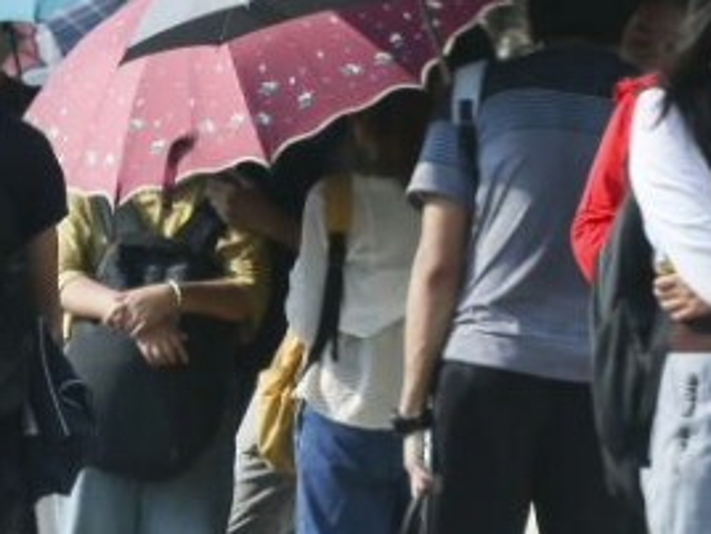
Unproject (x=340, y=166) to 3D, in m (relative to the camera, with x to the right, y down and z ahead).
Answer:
(-0.03, -0.23, 20.02)

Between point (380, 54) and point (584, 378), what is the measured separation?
1594mm

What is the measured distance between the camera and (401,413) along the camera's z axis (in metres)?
18.3

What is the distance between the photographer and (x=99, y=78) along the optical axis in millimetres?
20428

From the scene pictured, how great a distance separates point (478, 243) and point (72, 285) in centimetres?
267

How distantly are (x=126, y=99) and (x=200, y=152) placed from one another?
0.65m

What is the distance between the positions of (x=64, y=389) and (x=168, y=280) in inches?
134

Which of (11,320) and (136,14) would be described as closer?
(11,320)

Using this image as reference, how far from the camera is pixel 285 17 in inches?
767

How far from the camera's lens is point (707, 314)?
14.7 metres

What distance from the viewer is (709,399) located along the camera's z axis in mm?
14605

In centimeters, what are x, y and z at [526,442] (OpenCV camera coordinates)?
(36, 36, 1801)

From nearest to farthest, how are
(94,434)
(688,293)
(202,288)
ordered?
1. (688,293)
2. (94,434)
3. (202,288)

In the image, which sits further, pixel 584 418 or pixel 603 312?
pixel 584 418

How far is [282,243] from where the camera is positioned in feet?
68.3

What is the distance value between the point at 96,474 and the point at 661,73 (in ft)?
19.5

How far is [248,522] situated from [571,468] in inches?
152

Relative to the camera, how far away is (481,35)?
22.2 meters

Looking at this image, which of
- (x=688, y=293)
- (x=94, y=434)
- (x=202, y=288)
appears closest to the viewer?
(x=688, y=293)

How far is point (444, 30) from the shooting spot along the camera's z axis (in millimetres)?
19951

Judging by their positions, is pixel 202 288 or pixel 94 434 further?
pixel 202 288

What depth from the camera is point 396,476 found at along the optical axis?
19.9m

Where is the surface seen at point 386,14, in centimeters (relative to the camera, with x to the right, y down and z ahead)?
(7, -58, 1975)
